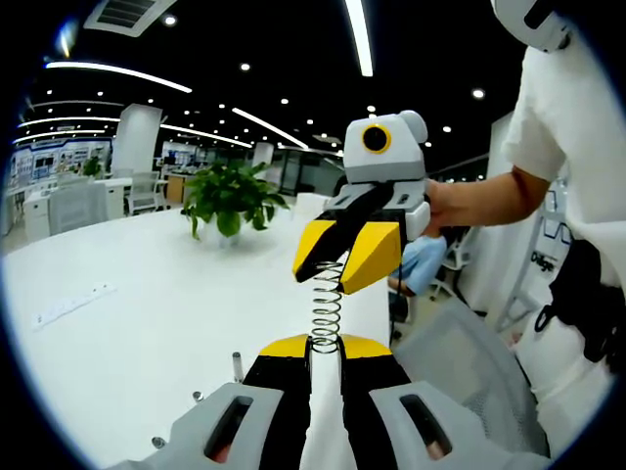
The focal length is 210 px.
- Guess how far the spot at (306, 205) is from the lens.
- About 1.58m.
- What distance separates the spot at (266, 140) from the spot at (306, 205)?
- About 4.83m.
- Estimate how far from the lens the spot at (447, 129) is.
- About 3.40m.
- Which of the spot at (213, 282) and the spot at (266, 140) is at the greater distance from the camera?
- The spot at (266, 140).
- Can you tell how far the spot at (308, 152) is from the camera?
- About 5.21m.
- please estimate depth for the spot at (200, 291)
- About 0.40m.
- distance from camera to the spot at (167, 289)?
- About 0.37m.
